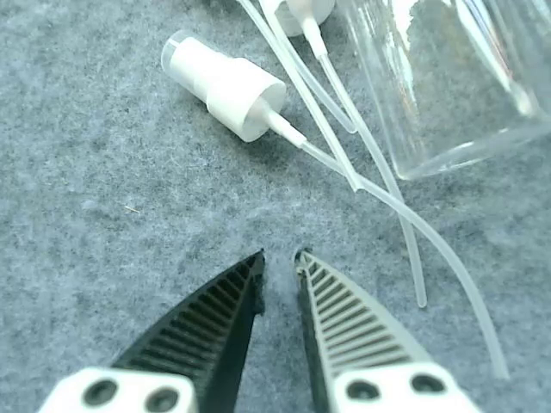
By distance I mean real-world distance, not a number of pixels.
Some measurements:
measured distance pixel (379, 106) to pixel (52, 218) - 13.2 cm
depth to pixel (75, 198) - 15.4 cm
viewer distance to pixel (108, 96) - 15.4 cm
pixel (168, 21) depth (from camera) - 15.2 cm
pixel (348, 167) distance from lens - 13.2 cm
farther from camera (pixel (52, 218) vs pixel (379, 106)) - Pixel (52, 218)
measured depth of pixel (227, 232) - 14.2 cm
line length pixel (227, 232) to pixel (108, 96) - 7.3 cm
